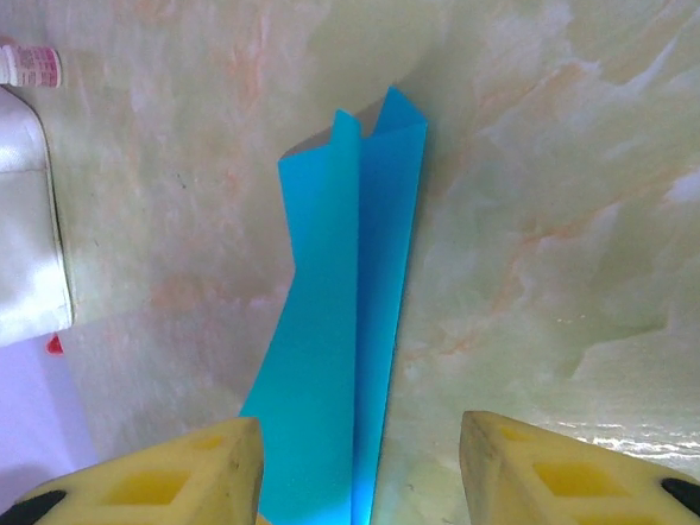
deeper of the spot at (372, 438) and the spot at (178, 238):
The spot at (178, 238)
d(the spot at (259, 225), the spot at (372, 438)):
101 mm
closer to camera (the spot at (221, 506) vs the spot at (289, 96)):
The spot at (221, 506)
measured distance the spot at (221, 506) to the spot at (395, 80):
117 mm
